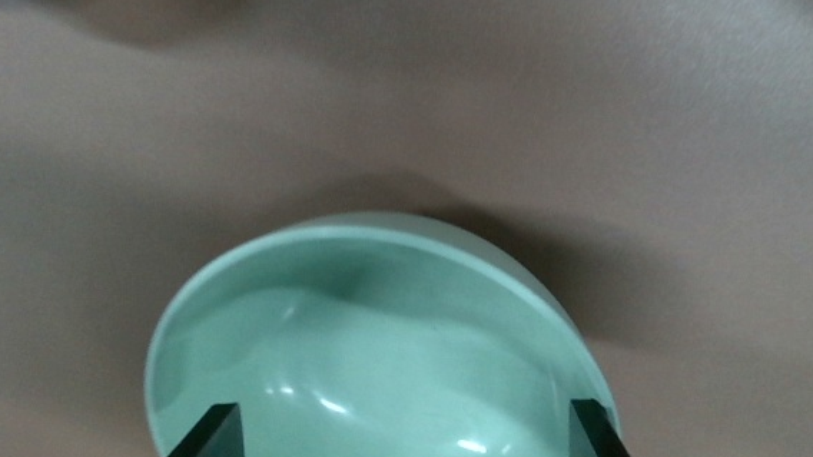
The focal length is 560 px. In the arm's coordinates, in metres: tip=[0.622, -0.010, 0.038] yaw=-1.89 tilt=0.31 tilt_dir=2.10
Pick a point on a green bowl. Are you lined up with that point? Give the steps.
Green bowl: pixel (404, 371)
Going straight down, the gripper lands at: (433, 342)
Error right in the picture ≈ -0.011 m
Error up in the picture ≈ -0.013 m
Picture right, in the arm's axes = (cos(yaw), sin(yaw)) = (cos(-1.89), sin(-1.89)) = (-0.314, -0.949)
Picture up, in the arm's axes = (-sin(yaw), cos(yaw)) = (0.949, -0.314)
Move = error right × picture right + error up × picture up = -0.011 × (-0.314, -0.949) + (-0.013) × (0.949, -0.314) = (-0.009, 0.015) m
Target = tip + move = (0.622, -0.010) + (-0.009, 0.015) = (0.613, 0.005) m
Distance to move = √((-0.009)² + 0.015²) = 0.017 m
Lined up (within 0.02 m)? 0.017 < 0.02, so yes
